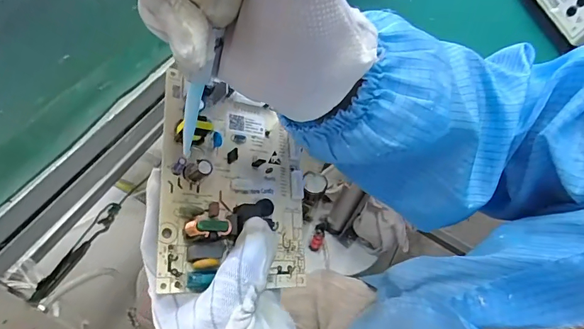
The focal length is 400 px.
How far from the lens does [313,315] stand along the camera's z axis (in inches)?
21.04

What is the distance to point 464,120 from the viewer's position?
247 mm

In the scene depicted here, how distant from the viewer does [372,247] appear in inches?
26.40

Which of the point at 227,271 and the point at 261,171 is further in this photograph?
the point at 261,171

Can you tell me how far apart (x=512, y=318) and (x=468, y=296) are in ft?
0.104

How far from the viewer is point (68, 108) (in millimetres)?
349

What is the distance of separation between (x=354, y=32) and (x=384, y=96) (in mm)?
44

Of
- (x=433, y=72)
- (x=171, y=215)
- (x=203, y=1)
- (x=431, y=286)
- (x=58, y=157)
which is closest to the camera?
(x=203, y=1)

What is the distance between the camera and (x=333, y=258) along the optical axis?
2.205 ft

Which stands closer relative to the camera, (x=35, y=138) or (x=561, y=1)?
(x=35, y=138)

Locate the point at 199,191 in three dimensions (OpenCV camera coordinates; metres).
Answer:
(-0.058, 0.017, 0.249)

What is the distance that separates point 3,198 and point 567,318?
37.8 cm

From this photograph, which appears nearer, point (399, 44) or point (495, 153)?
point (399, 44)

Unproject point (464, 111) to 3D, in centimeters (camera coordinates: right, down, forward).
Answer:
(10.6, -3.3, 24.6)

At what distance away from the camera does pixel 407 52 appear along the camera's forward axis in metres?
0.211

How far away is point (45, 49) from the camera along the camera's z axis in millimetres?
387

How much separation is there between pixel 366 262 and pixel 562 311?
1.529 feet

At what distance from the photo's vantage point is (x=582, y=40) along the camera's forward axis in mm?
555

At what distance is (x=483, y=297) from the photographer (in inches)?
9.77

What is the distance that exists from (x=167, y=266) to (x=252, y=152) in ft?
0.309

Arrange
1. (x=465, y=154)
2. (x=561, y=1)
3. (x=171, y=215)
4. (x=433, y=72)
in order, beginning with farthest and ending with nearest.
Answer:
(x=561, y=1), (x=465, y=154), (x=171, y=215), (x=433, y=72)

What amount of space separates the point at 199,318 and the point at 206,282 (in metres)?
0.027

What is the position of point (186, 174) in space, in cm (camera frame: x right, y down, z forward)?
(-6.5, 0.6, 24.7)
